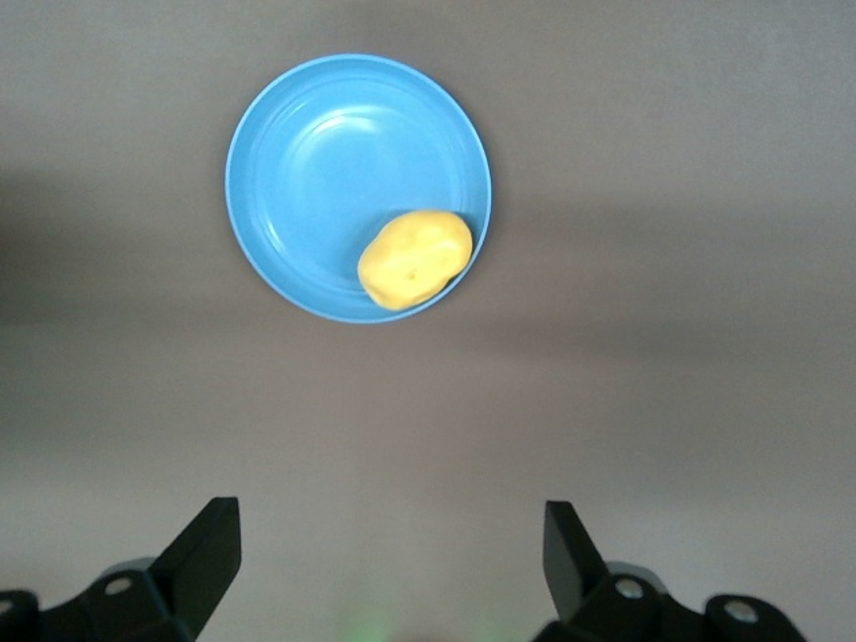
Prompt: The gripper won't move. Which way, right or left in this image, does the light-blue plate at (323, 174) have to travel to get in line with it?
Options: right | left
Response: right

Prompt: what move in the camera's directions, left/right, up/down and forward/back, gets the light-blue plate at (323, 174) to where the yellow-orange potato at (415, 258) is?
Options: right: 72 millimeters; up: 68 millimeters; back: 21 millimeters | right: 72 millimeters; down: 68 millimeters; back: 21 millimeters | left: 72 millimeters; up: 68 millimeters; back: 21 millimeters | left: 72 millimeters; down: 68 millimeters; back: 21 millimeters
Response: right: 72 millimeters; down: 68 millimeters; back: 21 millimeters

